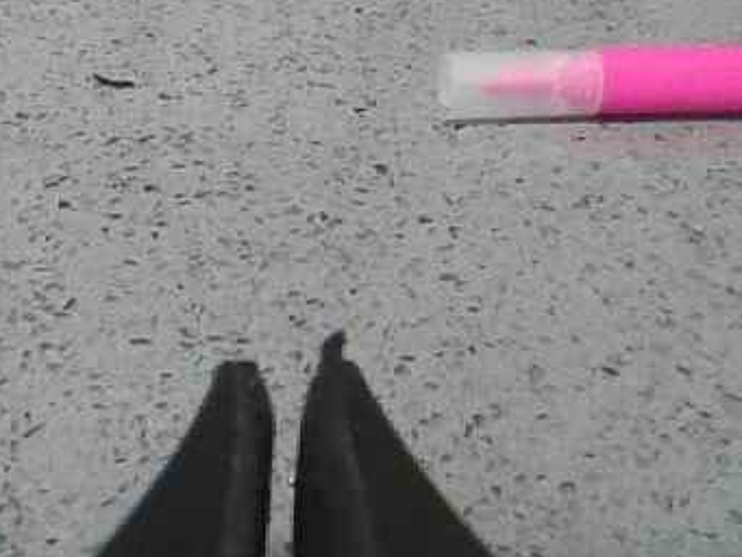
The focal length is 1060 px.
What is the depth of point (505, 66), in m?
0.24
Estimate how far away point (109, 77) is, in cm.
24.5
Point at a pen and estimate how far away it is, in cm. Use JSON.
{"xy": [716, 79], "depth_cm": 24.1}
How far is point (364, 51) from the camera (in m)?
0.26
